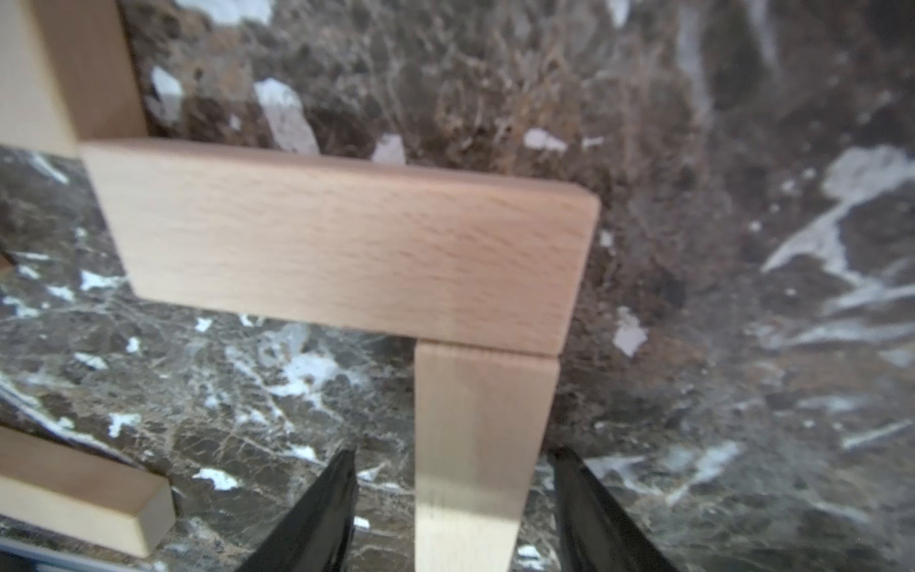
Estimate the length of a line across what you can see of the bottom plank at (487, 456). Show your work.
Physical size ≈ 3.0 cm
Edges: (416, 456), (537, 456)
Size in the image = 537 − 416 = 121 px
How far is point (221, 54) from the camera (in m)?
0.061
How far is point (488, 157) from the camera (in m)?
0.063
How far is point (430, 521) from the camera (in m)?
0.092
